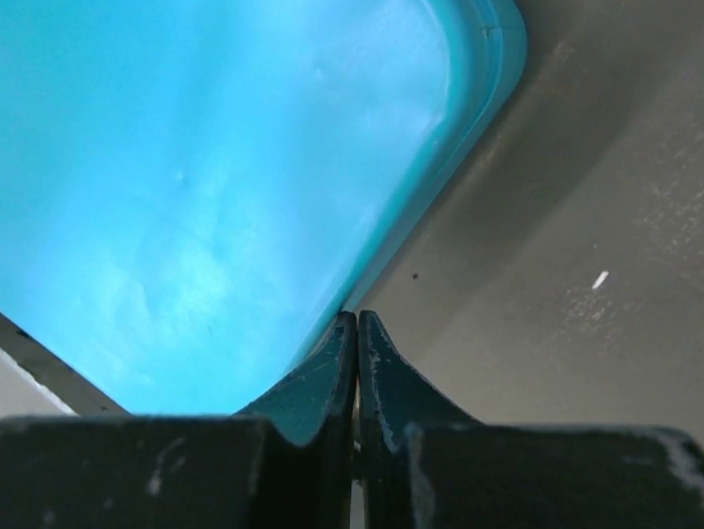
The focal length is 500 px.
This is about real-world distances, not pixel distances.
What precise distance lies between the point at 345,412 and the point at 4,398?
0.40m

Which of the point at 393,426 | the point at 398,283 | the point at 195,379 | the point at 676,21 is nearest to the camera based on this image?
the point at 393,426

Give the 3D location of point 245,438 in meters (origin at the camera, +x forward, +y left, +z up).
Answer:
(0.034, 0.007, -0.011)

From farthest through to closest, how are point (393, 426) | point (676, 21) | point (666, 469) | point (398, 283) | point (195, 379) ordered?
point (398, 283), point (195, 379), point (676, 21), point (393, 426), point (666, 469)

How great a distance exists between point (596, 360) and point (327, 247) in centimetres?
11.5

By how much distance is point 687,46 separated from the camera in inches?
5.20

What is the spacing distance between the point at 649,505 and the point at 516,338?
16.4 centimetres

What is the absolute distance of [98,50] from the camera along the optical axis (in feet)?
0.44

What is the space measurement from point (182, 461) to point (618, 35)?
15.7 centimetres

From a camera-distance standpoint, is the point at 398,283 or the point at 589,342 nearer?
the point at 589,342

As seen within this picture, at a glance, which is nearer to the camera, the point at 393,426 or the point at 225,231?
the point at 393,426

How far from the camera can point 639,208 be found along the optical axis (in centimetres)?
15.3

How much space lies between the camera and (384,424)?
71 millimetres

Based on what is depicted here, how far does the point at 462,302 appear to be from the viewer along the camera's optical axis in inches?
7.55

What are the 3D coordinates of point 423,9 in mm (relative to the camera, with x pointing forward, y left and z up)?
(95, -14, 49)

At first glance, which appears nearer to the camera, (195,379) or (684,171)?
(684,171)

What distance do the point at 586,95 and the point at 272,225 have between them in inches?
3.99

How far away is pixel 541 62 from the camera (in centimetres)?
14.9

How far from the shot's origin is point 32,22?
0.464ft

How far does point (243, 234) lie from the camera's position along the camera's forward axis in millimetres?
137

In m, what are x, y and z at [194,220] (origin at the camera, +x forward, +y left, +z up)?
(0.143, 0.045, 0.013)

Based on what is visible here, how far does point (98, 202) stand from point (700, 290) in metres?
0.19

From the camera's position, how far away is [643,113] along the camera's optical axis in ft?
0.47
